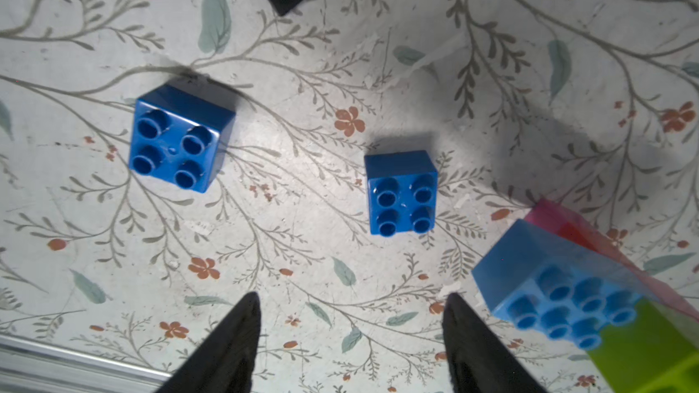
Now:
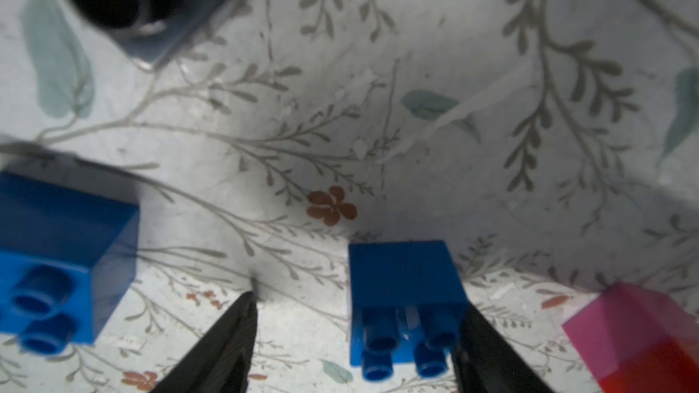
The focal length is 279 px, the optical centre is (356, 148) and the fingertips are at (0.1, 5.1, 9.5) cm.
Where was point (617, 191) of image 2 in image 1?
[528, 122]
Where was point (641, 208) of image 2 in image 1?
[546, 136]
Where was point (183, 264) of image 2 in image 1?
[253, 160]
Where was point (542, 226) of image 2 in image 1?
[483, 146]
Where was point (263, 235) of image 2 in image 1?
[305, 141]
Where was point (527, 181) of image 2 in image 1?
[469, 111]
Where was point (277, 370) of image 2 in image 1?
[301, 266]
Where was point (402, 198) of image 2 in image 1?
[393, 118]
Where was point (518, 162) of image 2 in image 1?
[462, 96]
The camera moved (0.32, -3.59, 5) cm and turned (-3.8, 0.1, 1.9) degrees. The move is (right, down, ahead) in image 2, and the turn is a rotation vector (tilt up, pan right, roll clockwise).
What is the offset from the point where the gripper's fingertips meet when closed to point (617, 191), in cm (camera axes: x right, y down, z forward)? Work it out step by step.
Match in image 1: (528, 122)
Lens distortion: small
Without the rotation = (528, 122) rotated by (3.8, -0.1, -1.9) degrees = (528, 97)
Shift in y = 97 - 191 = -94 px
Pixels from centre = 97 - 148 = -51 px
Depth = (focal length * move down - pixels from centre * move ahead) / shift = (279 * (-3.59) - (-51) * 5) / (-94) = (-1001.61 - (-255)) / (-94) = -746.61 / (-94) = 7.9 cm
Right of the camera = (x - centre x) * depth / focal length = (617 - 356) * 7.9 / 279 = 7.4 cm
Down from the camera = (y - centre y) * depth / focal length = (191 - 148) * 7.9 / 279 = 1.2 cm
From the fingertips = (right, down, depth) - fingertips = (7.4, 1.2, 7.9) - (0.1, 5.1, 9.5) = (7.3, -3.9, -1.6) cm
Between the fingers? no
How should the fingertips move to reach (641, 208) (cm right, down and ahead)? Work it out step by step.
Match in image 1: (546, 136)
Lens distortion: small
Without the rotation = (546, 136) rotated by (3.8, -0.1, -1.9) degrees = (546, 111)
Shift in y = 111 - 208 = -97 px
Pixels from centre = 111 - 148 = -37 px
Depth = (focal length * move down - pixels from centre * move ahead) / shift = (279 * (-3.59) - (-37) * 5) / (-97) = (-1001.61 - (-185)) / (-97) = -816.61 / (-97) = 8.4 cm
Right of the camera = (x - centre x) * depth / focal length = (641 - 356) * 8.4 / 279 = 8.6 cm
Down from the camera = (y - centre y) * depth / focal length = (208 - 148) * 8.4 / 279 = 1.8 cm
From the fingertips = (right, down, depth) - fingertips = (8.6, 1.8, 8.4) - (0.1, 5.1, 9.5) = (8.5, -3.3, -1.1) cm
Between the fingers? no
